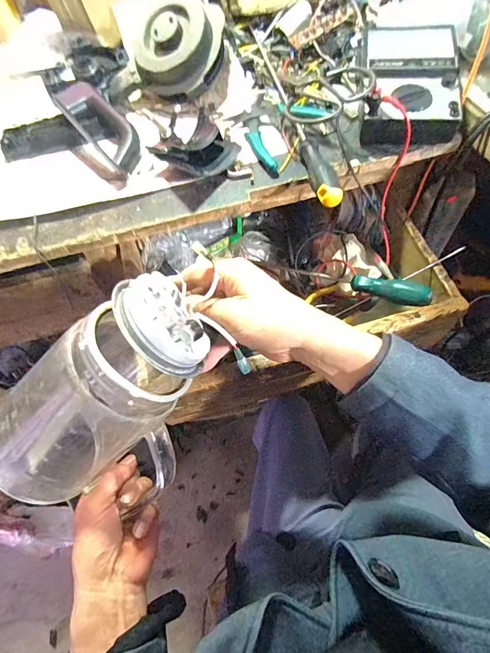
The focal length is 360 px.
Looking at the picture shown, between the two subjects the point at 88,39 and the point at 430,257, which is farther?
the point at 88,39

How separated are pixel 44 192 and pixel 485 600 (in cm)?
56.5

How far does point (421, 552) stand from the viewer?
0.873 ft

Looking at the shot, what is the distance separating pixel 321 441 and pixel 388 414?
330 mm

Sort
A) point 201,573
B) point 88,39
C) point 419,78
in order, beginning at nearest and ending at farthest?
point 419,78
point 88,39
point 201,573

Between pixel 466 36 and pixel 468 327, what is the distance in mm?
458

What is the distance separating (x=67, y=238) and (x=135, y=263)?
0.118m

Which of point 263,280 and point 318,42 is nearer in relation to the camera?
point 263,280

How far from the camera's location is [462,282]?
2.331ft

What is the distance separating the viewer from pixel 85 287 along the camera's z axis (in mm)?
506

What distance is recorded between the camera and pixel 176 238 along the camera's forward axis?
539 millimetres

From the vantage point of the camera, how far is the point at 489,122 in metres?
0.434

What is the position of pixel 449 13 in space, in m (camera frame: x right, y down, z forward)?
(0.262, -0.401, 0.458)

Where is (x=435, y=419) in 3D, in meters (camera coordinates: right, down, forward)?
(0.155, 0.075, 0.291)

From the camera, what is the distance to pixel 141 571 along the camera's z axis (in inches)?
13.23

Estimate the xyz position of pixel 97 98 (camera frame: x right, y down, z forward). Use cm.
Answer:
(-19.4, -30.1, 47.1)

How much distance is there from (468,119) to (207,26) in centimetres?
35.1

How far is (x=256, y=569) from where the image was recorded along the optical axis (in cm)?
47.2

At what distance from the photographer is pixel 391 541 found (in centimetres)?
28.2

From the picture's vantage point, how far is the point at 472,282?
0.713 m

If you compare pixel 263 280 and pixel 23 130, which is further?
pixel 23 130

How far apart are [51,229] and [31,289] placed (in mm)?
118

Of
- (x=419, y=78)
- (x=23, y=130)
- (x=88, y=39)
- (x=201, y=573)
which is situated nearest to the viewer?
(x=419, y=78)
